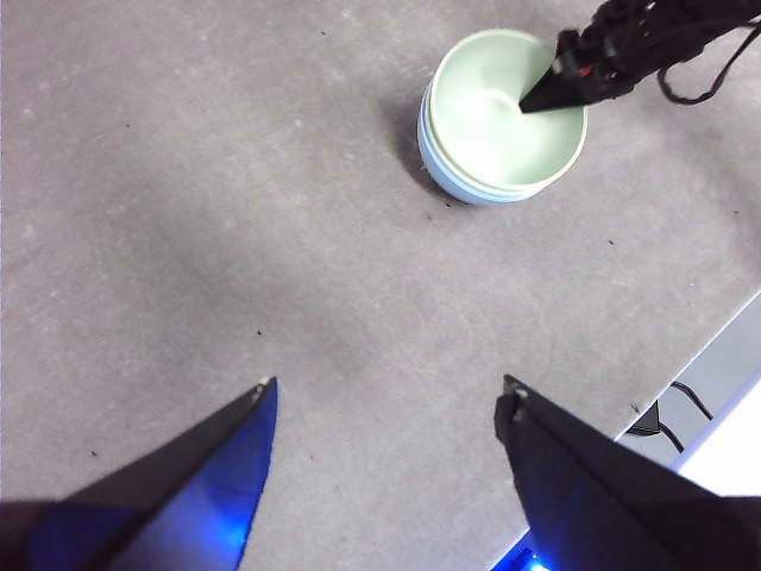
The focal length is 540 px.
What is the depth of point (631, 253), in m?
0.543
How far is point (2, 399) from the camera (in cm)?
41.0
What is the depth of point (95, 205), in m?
0.482
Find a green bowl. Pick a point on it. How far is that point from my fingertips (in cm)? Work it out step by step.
Where the fingertips would meet: at (388, 395), depth ~ 13.3 cm
Green bowl: at (505, 149), depth ~ 52.1 cm
Ahead = object depth - fingertip depth = 52.1 - 13.3 = 38.8 cm
Right of the fingertips ~ 11.2 cm
Down from the fingertips ~ -15.9 cm
Straight-line distance = sqrt(ahead**2 + right**2 + down**2) = sqrt(38.8**2 + 11.2**2 + (-15.9)**2) = 43.4 cm
